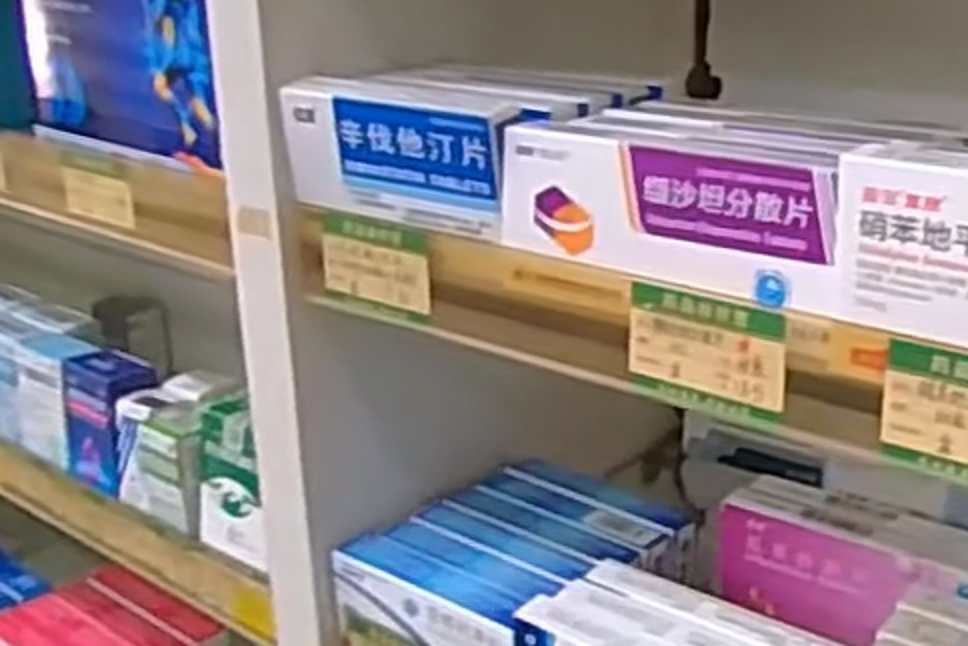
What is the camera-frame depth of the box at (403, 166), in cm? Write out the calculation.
Opposite edges: (292, 184), (560, 102)
True size parallel to the image plane ≈ 11.0 cm
Size in pixels = √((560 - 292)² + (184 - 102)²) = 280 px
Focal length ≈ 1220 px
Distance = focal length × true size / size in pixels = 1220 × 11.0 / 280 = 47.9 cm
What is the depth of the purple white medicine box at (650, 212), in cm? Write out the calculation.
Opposite edges: (503, 170), (836, 233)
True size parallel to the image plane ≈ 11.4 cm
Size in pixels = √((836 - 503)² + (233 - 170)²) = 339 px
Distance = focal length × true size / size in pixels = 1220 × 11.4 / 339 = 41.0 cm
